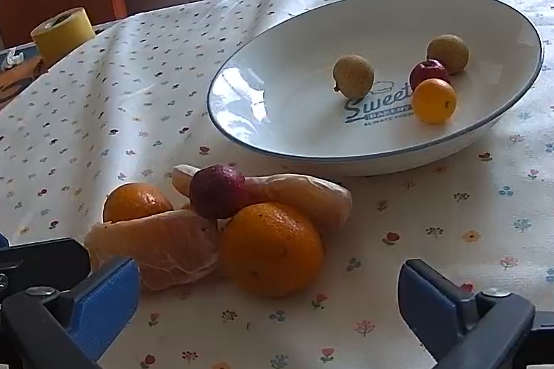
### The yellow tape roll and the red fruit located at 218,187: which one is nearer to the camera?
red fruit

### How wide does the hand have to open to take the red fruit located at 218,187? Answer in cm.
2.6

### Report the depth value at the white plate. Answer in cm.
34.9

